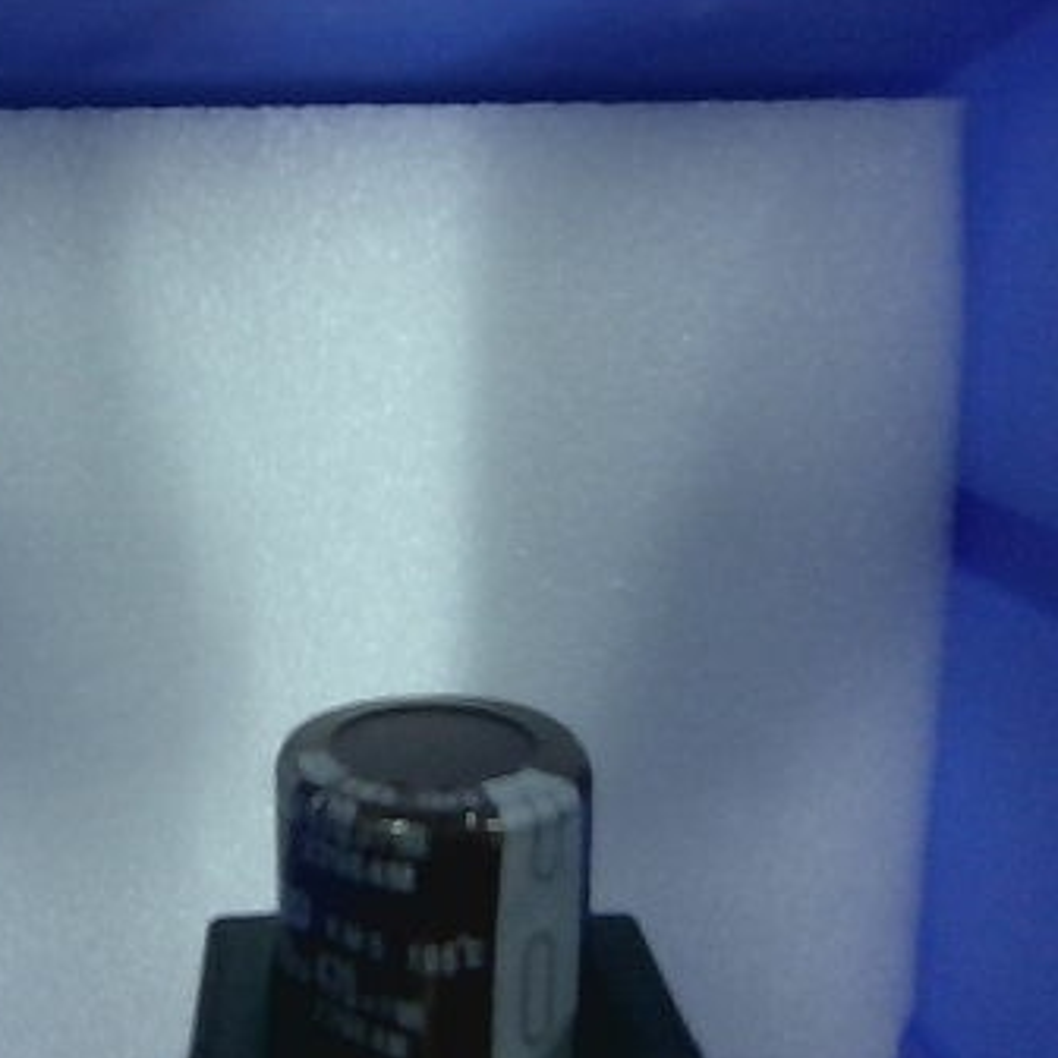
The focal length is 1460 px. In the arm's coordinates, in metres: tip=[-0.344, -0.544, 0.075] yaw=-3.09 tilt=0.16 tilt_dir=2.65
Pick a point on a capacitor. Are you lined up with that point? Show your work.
Capacitor: at (436, 813)
Going straight down, the gripper lands at: (423, 1003)
Error right in the picture ≈ -0.002 m
Error up in the picture ≈ 0.031 m
Picture right, in the arm's axes = (cos(yaw), sin(yaw)) = (cos(-3.09), sin(-3.09)) = (-0.999, -0.052)
Picture up, in the arm's axes = (-sin(yaw), cos(yaw)) = (0.052, -0.999)
Move = error right × picture right + error up × picture up = -0.002 × (-0.999, -0.052) + 0.031 × (0.052, -0.999) = (0.004, -0.031) m
Target = tip + move = (-0.344, -0.544) + (0.004, -0.031) = (-0.340, -0.575) m
Length of the move = √(0.004² + (-0.031)²) = 0.031 m
Lined up (within 0.02 m)? 0.031 ≥ 0.02, so no
